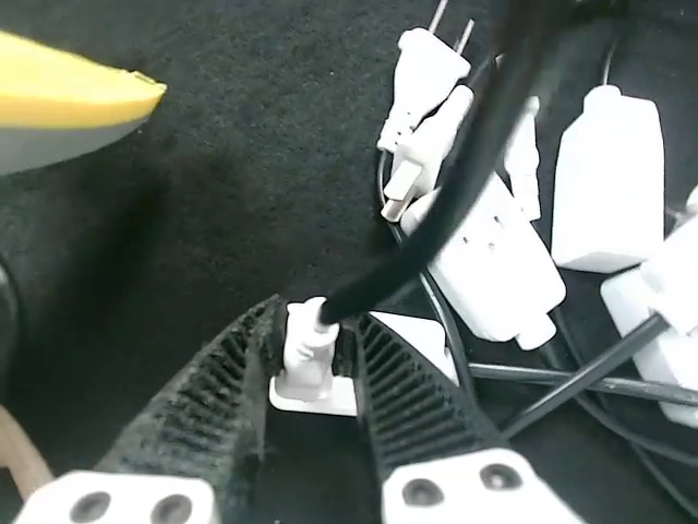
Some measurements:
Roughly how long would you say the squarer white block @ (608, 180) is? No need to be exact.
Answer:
5 centimeters.
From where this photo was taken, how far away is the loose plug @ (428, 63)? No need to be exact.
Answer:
16 centimeters.
